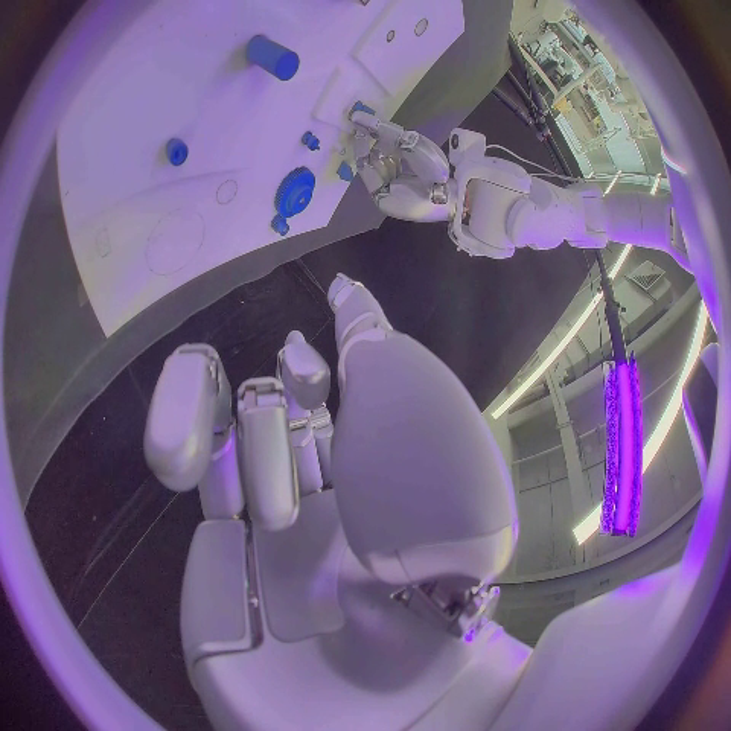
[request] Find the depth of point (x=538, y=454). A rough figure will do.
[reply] Around 207 cm.
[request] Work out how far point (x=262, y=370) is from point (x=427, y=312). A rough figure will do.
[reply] roughly 81 cm
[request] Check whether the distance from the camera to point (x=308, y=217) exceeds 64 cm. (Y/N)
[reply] N
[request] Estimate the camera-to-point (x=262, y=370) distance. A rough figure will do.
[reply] I'd estimate 75 cm.
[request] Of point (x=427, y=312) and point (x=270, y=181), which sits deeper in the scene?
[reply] Point (x=427, y=312) is the more distant one.
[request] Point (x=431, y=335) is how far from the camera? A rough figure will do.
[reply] The depth is 105 cm.
